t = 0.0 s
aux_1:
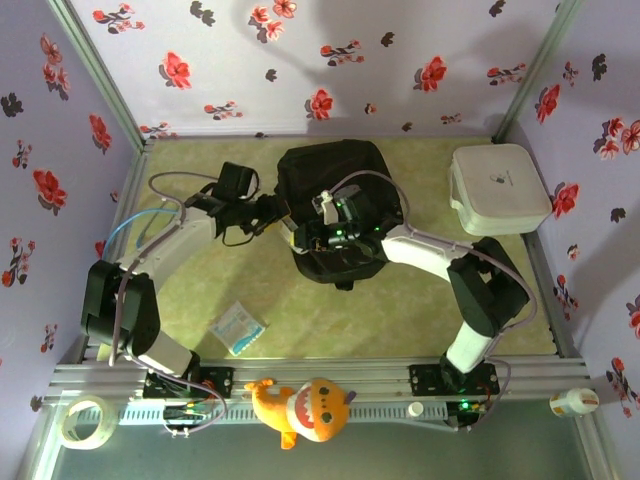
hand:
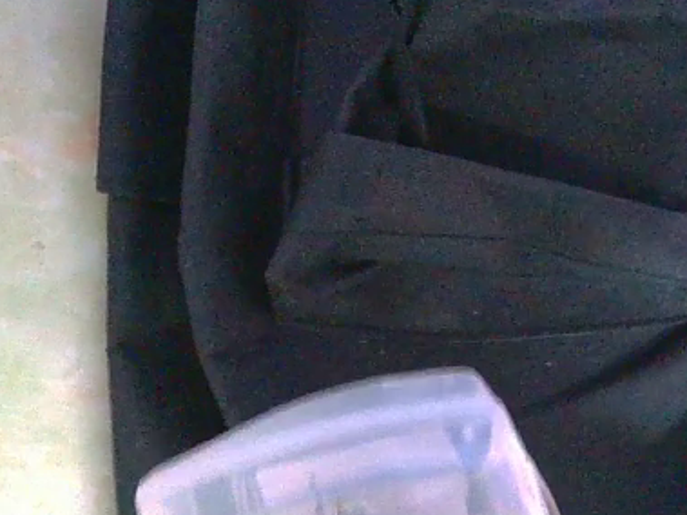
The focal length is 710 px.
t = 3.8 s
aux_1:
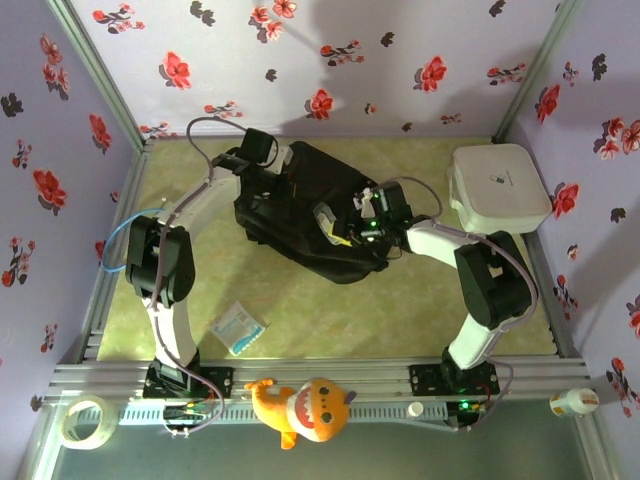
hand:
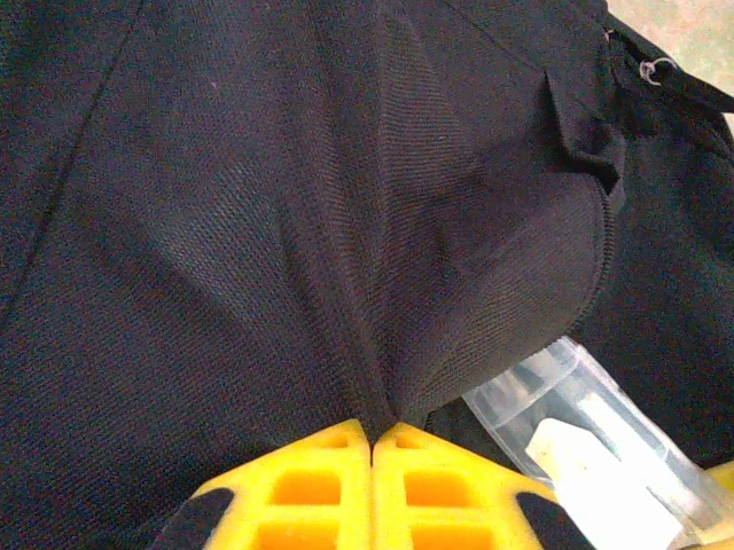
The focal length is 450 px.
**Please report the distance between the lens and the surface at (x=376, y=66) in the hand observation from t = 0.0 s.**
17 centimeters

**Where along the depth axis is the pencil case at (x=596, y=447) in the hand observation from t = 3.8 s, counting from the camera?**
15 centimeters

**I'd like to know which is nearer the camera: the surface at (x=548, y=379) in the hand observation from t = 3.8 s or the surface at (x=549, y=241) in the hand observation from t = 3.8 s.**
the surface at (x=549, y=241) in the hand observation from t = 3.8 s

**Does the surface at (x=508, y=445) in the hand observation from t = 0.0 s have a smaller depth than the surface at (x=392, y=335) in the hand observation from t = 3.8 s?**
yes

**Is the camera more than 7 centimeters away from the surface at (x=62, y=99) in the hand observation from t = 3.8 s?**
yes

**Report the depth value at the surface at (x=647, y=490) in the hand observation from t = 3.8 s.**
15 centimeters

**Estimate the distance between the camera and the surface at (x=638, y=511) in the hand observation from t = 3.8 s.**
15 centimeters

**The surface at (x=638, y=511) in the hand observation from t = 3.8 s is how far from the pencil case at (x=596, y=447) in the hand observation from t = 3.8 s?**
3 centimeters

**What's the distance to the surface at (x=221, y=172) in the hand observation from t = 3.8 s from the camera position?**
9 centimeters

